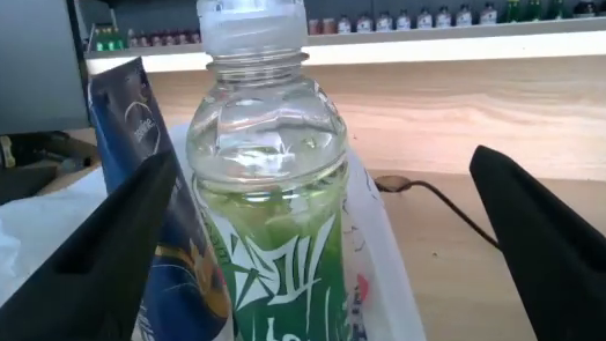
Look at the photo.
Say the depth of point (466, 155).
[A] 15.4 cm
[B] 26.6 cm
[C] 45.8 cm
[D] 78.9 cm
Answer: [C]
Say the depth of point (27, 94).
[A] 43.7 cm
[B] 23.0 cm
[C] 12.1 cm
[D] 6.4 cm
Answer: [A]
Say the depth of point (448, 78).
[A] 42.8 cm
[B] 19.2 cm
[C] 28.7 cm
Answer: [A]
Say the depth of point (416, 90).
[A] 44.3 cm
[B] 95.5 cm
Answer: [A]
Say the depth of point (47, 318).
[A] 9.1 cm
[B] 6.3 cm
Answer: [B]
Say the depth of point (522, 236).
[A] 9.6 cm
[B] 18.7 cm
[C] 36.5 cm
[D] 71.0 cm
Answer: [A]
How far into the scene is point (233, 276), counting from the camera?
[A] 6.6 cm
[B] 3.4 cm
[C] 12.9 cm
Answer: [C]
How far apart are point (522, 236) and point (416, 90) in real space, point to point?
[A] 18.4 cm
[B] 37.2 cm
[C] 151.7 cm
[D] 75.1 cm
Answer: [B]
